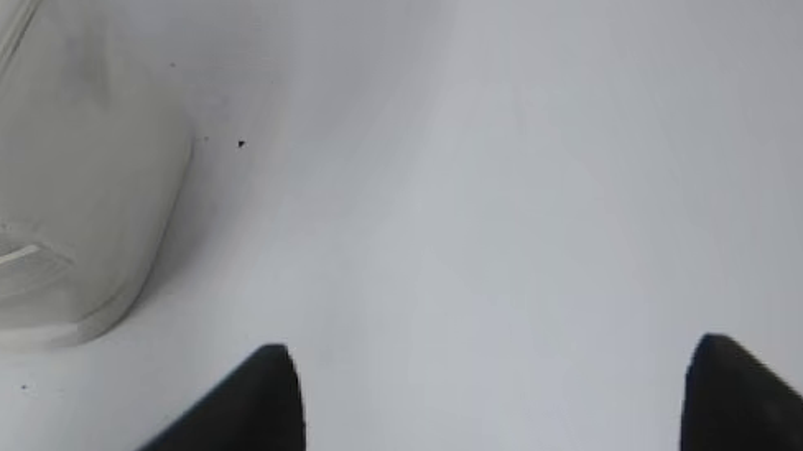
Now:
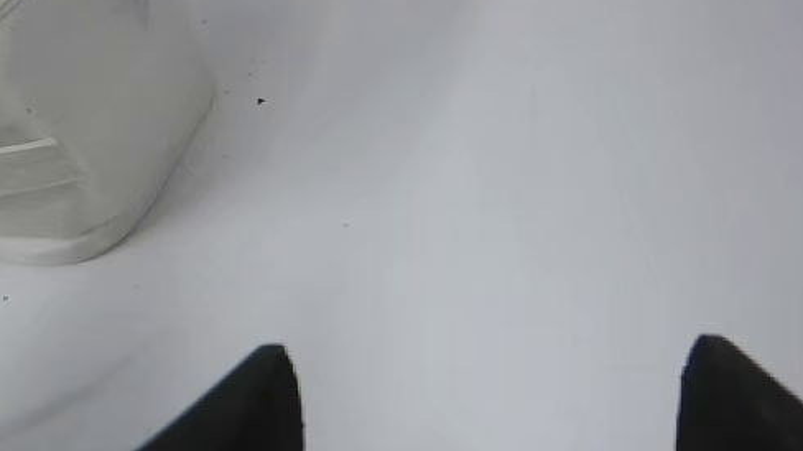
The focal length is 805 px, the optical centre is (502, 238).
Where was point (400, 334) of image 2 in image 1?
[413, 373]
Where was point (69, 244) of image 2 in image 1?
[77, 326]
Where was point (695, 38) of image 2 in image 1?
[676, 9]
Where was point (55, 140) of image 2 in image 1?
[37, 244]
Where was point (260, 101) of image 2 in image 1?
[241, 143]
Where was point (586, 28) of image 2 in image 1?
[562, 14]
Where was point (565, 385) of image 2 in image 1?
[582, 405]
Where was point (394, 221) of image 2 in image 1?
[391, 254]
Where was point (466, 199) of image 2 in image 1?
[461, 221]
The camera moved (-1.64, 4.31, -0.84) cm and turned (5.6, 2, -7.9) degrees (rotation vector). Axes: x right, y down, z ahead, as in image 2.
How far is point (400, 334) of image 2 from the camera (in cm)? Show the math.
Match in image 1: (413, 373)
Lens distortion: small
With the camera's turn undone = (413, 373) rotated by (-5.6, -2, 7.9) degrees = (359, 440)
Parallax in y = 440 − 334 = 106 px
Pixels from centre = 440 − 238 = 202 px
Depth = (focal length × move down − pixels from centre × move ahead) / parallax = (805 × 4.31 − 202 × (-0.84)) / 106 = (3469.55 − (-169.68)) / 106 = 3639.23 / 106 = 34.3 cm
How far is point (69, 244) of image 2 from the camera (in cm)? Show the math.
Match in image 1: (77, 326)
Lens distortion: small
With the camera's turn undone = (77, 326) rotated by (-5.6, -2, 7.9) degrees = (21, 345)
Parallax in y = 345 − 244 = 101 px
Pixels from centre = 345 − 238 = 107 px
Depth = (focal length × move down − pixels from centre × move ahead) / parallax = (805 × 4.31 − 107 × (-0.84)) / 101 = (3469.55 − (-89.88)) / 101 = 3559.43 / 101 = 35.2 cm
